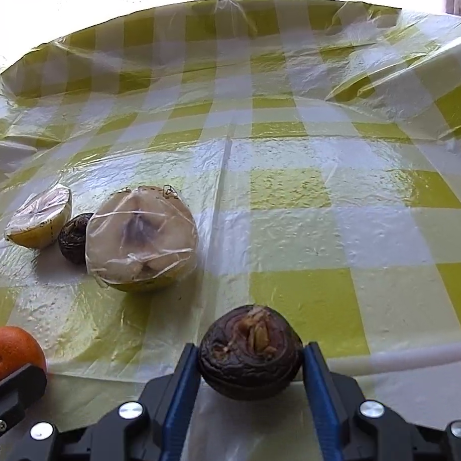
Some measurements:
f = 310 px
width of the dark brown fruit at (249, 352)?
=> Around 3.7 centimetres, I'd say.
Between the yellow-checked plastic cloth and the dark brown fruit at (249, 352), which is at greater depth?
=> My answer is the yellow-checked plastic cloth.
